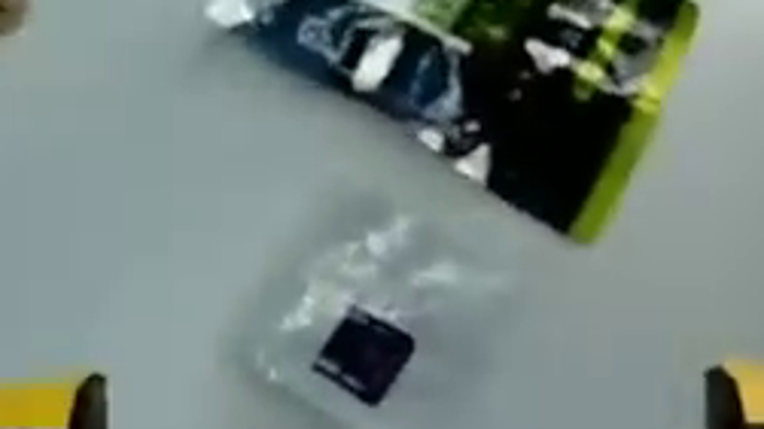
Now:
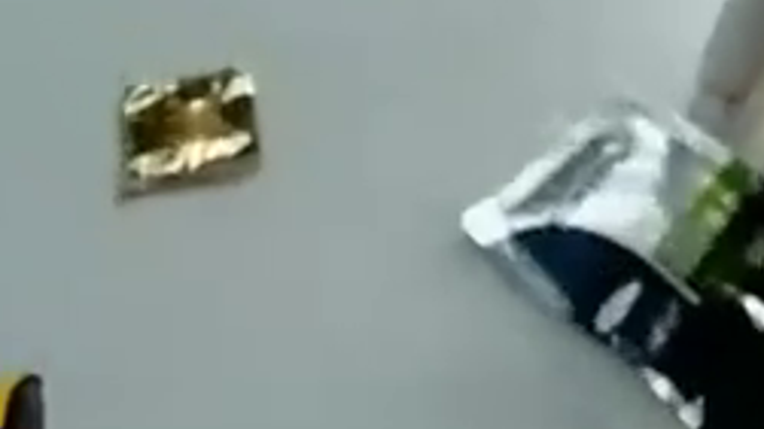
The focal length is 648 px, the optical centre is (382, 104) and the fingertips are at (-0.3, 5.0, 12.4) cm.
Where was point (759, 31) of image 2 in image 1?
out of view
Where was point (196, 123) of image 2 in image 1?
out of view
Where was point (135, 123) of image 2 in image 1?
out of view
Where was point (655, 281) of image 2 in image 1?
[420, 37]
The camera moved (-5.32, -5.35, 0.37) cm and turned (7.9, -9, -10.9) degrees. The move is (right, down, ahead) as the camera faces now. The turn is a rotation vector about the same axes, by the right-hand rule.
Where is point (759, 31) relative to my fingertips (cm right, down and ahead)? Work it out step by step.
Match in image 1: out of view, so can't triangulate
Estimated depth ≈ 21.8 cm
Right of the camera ≈ 14.5 cm
Down from the camera ≈ -2.8 cm
Offset = (right, down, depth) - fingertips = (14.5, -2.8, 21.8) - (-0.3, 5.0, 12.4) = (14.8, -7.8, 9.4) cm
Would the fingertips close on that exact spot? no
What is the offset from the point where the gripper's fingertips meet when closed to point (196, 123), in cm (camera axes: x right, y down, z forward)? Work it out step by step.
Match in image 1: out of view, so can't triangulate
Estimated depth ≈ 27.9 cm
Right of the camera ≈ -8.2 cm
Down from the camera ≈ 0.9 cm
Offset = (right, down, depth) - fingertips = (-8.2, 0.9, 27.9) - (-0.3, 5.0, 12.4) = (-7.9, -4.1, 15.5) cm
Would the fingertips close on that exact spot? no
